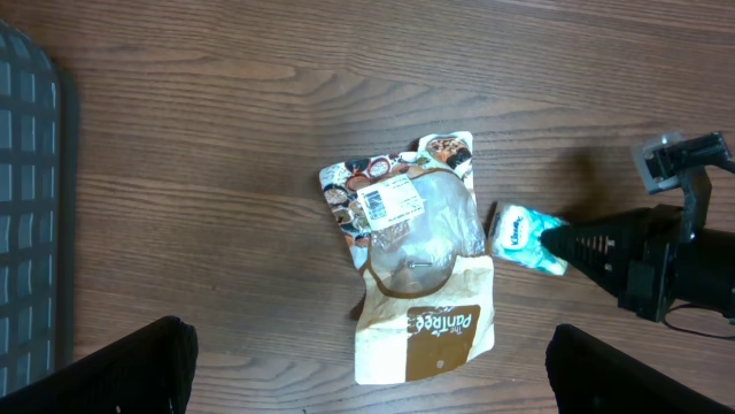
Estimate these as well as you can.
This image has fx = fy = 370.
What is the distance between the camera and the white label at (392, 201)?
12.5 inches
I'm curious how wide the white label at (392, 201) is.
1.8 inches
I'd like the distance from the camera to the small teal packet at (521, 223).
13.1 inches
